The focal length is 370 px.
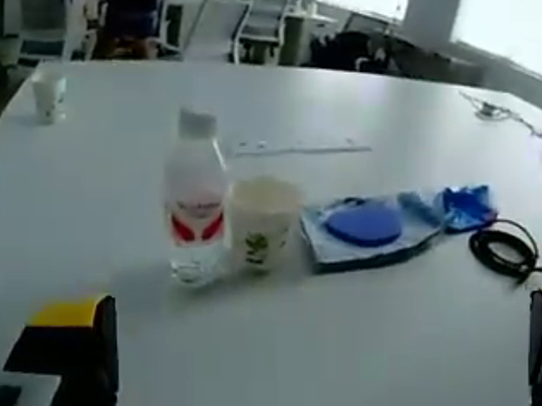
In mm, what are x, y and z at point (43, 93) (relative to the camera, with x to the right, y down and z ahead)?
(-418, -175, 545)

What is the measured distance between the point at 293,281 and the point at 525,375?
27.8 cm

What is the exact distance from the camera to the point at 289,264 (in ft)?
1.341

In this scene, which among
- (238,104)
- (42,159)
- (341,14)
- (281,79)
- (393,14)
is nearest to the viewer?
(42,159)

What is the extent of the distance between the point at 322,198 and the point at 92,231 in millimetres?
323

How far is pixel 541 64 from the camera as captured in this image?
1.894m

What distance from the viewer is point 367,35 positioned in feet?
8.741

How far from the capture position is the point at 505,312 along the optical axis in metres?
0.364

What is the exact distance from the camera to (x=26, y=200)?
0.402 m

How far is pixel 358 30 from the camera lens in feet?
9.449

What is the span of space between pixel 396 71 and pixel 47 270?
299.3 centimetres

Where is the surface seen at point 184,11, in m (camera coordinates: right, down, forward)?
(-0.773, -1.586, 2.720)

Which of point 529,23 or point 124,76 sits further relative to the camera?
point 529,23

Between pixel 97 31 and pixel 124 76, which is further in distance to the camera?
pixel 97 31

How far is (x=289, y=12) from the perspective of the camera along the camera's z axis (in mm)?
3252

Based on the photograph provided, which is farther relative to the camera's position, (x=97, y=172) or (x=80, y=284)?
(x=97, y=172)

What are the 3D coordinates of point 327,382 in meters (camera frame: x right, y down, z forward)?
(0.044, 0.157, 0.285)

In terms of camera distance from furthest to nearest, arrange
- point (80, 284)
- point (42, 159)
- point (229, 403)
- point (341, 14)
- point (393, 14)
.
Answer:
point (341, 14), point (393, 14), point (42, 159), point (80, 284), point (229, 403)

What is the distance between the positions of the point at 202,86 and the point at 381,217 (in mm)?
595

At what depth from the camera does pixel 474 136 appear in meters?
0.901

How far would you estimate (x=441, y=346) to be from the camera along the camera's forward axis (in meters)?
0.324

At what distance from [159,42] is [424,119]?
2151mm

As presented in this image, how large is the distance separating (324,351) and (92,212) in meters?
0.311
